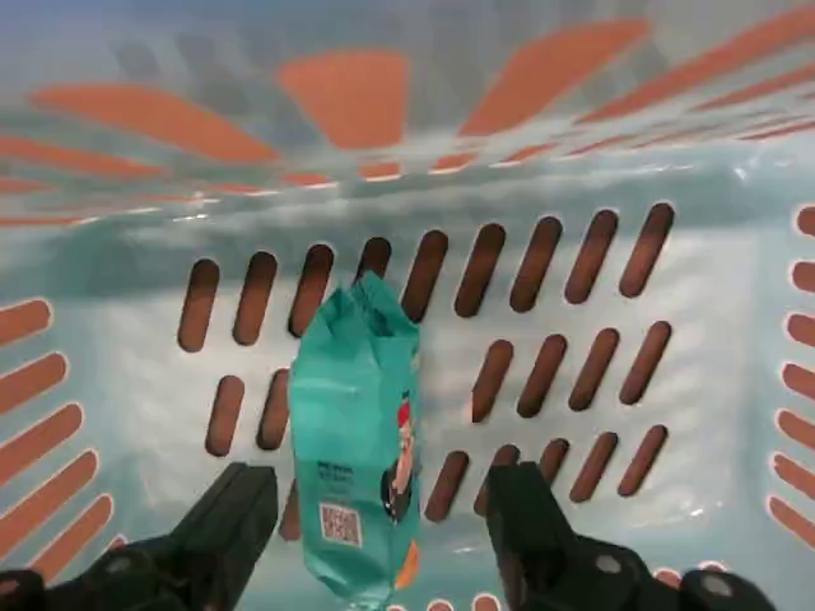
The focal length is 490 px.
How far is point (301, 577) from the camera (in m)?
0.22
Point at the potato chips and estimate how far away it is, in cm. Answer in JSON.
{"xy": [357, 434], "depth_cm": 15.6}
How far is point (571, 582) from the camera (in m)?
0.08
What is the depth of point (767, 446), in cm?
19.5
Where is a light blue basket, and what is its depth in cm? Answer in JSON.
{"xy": [599, 306], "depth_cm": 19.3}
